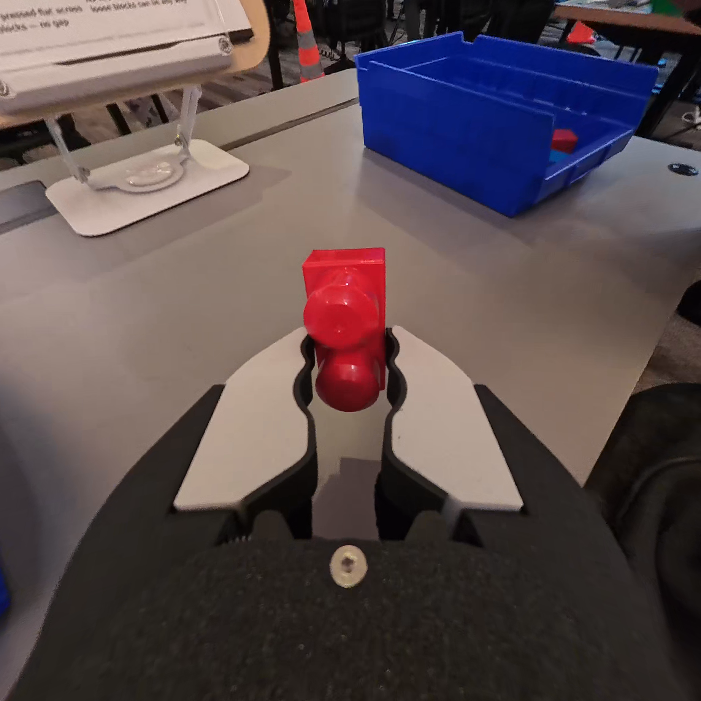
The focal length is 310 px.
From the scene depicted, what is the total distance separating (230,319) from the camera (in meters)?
0.271

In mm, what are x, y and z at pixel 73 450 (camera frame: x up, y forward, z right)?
(-67, 205, -184)

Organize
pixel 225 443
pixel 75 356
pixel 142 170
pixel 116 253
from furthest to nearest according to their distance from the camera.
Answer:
pixel 142 170 → pixel 116 253 → pixel 75 356 → pixel 225 443

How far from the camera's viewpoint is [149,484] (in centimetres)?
6.5

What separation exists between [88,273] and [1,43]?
17.2cm

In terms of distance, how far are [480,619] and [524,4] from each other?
96.91 inches

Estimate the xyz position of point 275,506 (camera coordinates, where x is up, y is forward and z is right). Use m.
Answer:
(-0.034, 0.067, -0.016)

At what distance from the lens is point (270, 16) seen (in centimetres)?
223.4

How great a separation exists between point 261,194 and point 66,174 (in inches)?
11.51

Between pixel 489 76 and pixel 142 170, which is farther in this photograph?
pixel 489 76

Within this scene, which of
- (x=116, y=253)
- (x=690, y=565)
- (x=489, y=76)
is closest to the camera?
(x=690, y=565)

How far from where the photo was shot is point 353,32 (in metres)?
2.342

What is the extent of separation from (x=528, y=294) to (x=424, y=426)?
0.258m

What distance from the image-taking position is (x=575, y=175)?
13.43 inches

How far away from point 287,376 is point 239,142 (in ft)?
1.805

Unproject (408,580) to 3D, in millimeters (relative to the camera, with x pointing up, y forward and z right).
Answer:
(-35, 47, 9)

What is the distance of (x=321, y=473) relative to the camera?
19.2cm

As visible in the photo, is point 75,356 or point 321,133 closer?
point 75,356

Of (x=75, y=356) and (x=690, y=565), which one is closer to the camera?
(x=690, y=565)

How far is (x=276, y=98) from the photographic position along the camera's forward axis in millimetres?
616

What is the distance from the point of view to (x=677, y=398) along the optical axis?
0.972ft

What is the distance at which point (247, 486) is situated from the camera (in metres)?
0.065

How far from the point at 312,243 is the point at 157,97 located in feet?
5.281
